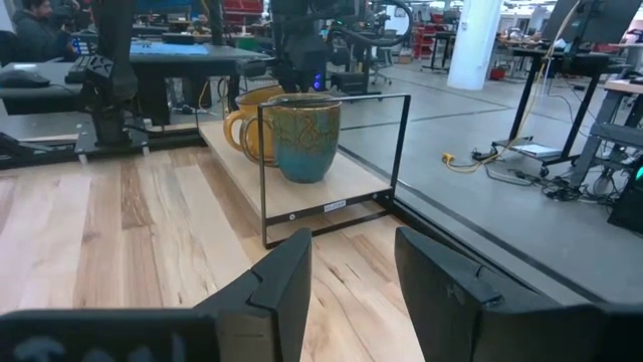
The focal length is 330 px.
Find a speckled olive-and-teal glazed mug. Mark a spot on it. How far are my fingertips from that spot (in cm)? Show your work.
Where the fingertips would meet: pixel (354, 238), depth ≈ 10.9 cm
Speckled olive-and-teal glazed mug: pixel (304, 124), depth ≈ 42.1 cm
Ahead = object depth − fingertip depth = 42.1 − 10.9 = 31.2 cm
Right of the fingertips ≈ -3.3 cm
Down from the fingertips ≈ -9.4 cm
Distance = √(ahead² + right² + down²) = √(31.2² + (-3.3)² + (-9.4)²) = 32.8 cm
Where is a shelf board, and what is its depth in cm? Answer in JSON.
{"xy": [349, 181], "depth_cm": 49.9}
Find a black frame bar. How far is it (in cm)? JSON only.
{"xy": [383, 196], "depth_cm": 48.7}
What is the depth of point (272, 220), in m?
0.401
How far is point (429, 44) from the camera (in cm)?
611.5
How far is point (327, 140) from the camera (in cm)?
44.4
